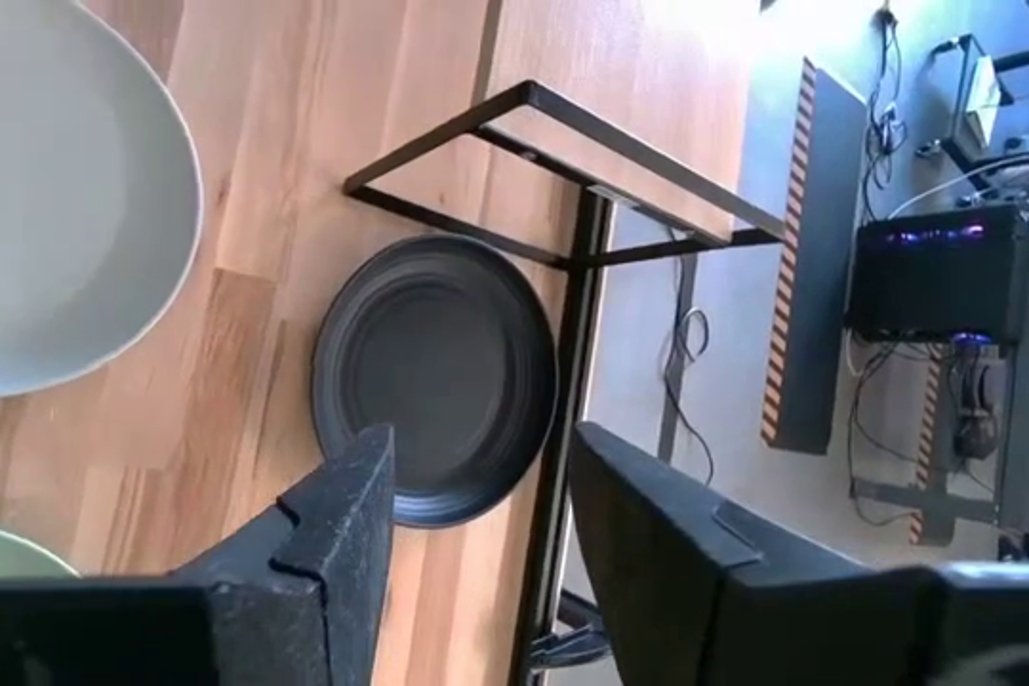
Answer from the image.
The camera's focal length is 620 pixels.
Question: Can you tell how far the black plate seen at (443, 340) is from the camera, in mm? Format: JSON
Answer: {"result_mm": 439}

